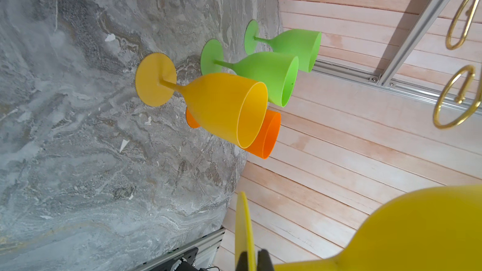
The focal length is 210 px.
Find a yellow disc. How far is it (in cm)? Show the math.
Location: (156, 67)
Edge pixels: (135, 79), (176, 79)
Apparent size = 176 - 135 = 41 px
Actual size: about 6.3 cm
Depth = focal length * actual size / apparent size = 210 * 6.3 / 41 = 32.3 cm
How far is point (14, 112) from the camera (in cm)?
18.3
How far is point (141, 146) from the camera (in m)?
0.320
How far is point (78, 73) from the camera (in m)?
0.215
